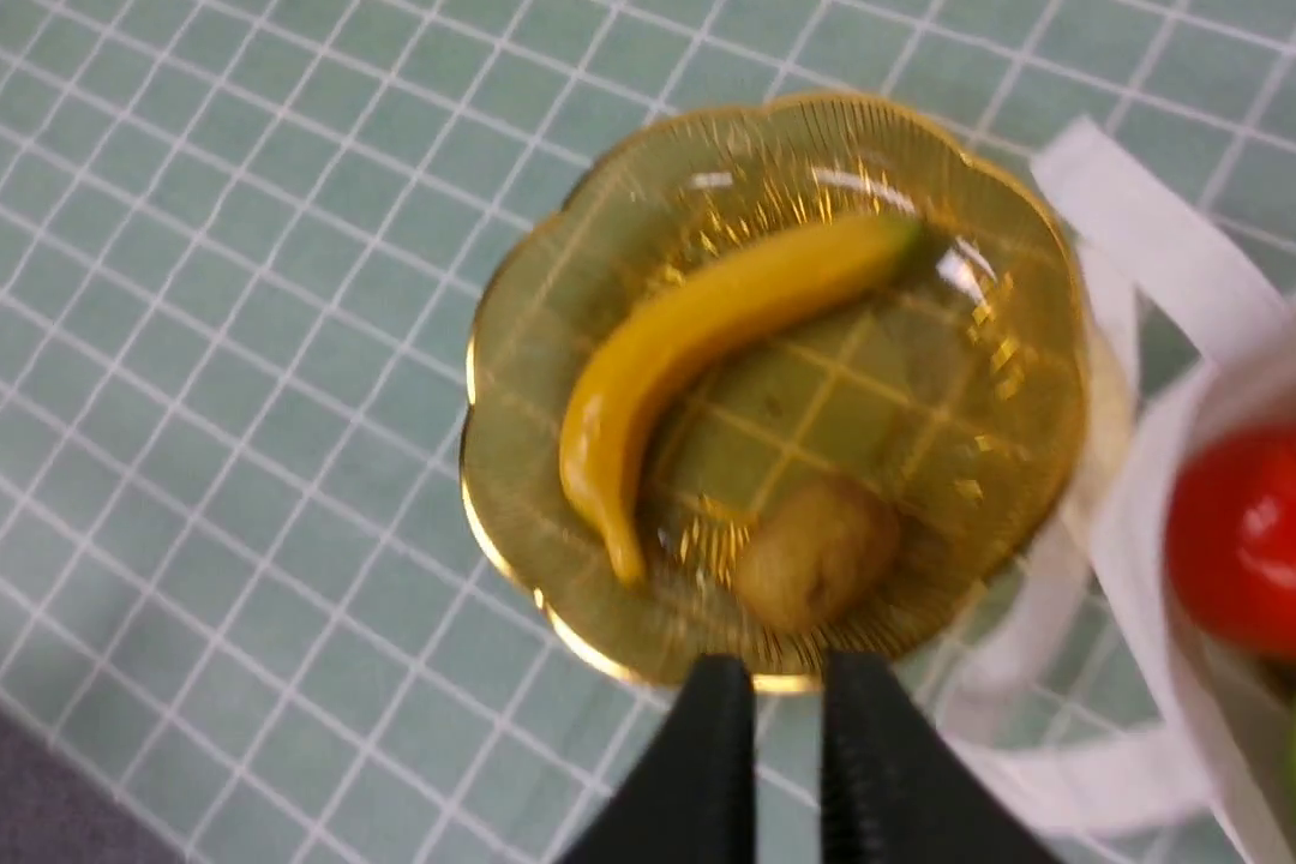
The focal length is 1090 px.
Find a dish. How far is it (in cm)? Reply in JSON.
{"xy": [1037, 396], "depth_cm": 38.7}
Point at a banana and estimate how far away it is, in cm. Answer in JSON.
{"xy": [700, 335], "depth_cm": 41.0}
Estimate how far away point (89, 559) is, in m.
0.47
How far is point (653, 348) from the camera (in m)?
0.41
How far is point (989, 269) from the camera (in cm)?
40.6
